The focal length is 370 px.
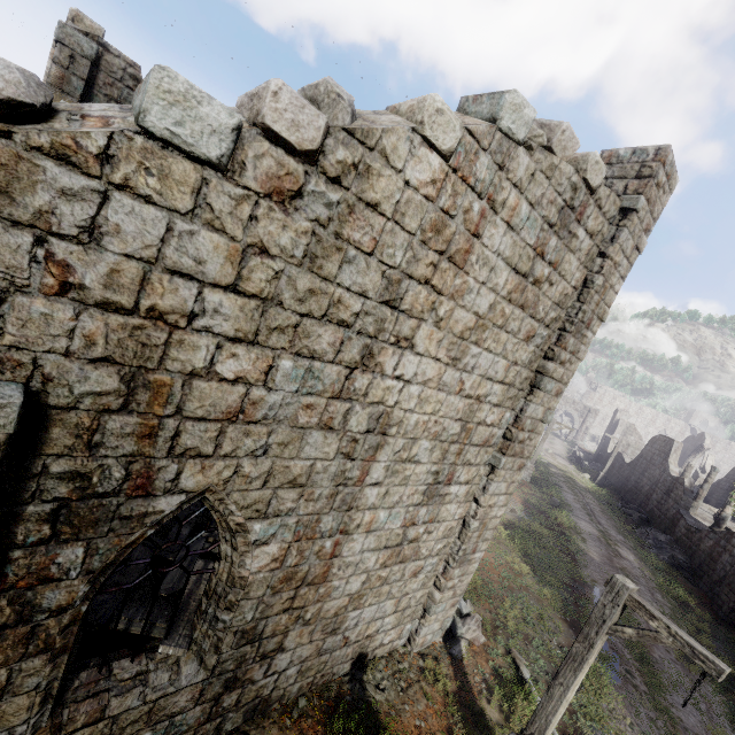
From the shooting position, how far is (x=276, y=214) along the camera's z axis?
3611mm

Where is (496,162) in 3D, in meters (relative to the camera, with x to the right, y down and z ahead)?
(1.80, -2.85, 5.11)

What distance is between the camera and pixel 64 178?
2.64 m

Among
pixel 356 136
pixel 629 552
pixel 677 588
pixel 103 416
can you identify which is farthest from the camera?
pixel 629 552

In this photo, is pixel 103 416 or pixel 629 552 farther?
pixel 629 552

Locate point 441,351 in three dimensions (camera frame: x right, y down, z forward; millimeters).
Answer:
(1210, -253, 6004)

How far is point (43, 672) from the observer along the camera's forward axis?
3.95 m

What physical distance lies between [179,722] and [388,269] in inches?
287

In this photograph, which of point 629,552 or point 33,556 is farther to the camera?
point 629,552

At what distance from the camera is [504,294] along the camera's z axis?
21.0ft

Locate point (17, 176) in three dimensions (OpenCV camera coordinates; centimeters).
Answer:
(-238, -130, 250)

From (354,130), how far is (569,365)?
704cm

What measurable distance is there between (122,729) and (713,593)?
2607cm

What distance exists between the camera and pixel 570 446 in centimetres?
4928

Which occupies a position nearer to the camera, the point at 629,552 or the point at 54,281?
the point at 54,281

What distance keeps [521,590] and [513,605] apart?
1175 millimetres

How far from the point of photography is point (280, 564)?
5.59 metres

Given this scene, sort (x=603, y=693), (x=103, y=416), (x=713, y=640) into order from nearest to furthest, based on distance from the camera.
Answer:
1. (x=103, y=416)
2. (x=603, y=693)
3. (x=713, y=640)

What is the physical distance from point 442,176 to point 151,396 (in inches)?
166

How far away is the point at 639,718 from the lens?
9.56 m

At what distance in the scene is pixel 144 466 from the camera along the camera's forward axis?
3.79m

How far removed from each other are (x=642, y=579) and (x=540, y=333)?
17.6 meters

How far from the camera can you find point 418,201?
4578 millimetres
